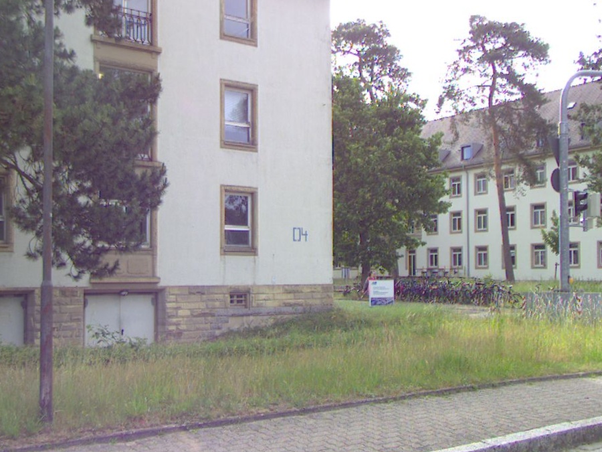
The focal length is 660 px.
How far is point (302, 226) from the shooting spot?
24.2 meters

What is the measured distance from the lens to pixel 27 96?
8.13m

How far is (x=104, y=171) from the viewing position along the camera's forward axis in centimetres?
1169

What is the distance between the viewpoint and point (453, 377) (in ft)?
27.5

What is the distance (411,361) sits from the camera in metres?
8.90

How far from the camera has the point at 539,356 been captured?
33.2 feet

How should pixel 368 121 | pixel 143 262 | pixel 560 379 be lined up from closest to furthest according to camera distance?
pixel 560 379
pixel 143 262
pixel 368 121

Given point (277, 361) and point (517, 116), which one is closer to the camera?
point (277, 361)

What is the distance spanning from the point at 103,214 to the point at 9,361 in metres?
3.66

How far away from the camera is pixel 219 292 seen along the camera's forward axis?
71.4 feet

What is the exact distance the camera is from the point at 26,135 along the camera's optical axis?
27.4ft

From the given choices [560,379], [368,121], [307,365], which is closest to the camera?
[307,365]

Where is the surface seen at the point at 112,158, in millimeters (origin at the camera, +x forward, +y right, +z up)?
(12329, -3622, 1258)

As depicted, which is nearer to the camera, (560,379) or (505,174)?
(560,379)

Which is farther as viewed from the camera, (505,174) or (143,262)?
(505,174)

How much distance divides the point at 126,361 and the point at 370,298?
18.6 m

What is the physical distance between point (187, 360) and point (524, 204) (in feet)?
197

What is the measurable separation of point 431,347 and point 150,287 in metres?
12.9

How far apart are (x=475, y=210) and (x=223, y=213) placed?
1867 inches

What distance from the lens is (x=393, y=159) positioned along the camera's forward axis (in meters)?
37.0

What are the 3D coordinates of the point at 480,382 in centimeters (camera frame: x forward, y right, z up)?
(843, 216, -185)

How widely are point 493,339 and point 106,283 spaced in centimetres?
1226

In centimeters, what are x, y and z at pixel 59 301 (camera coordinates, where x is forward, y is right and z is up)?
(1822, -697, -210)
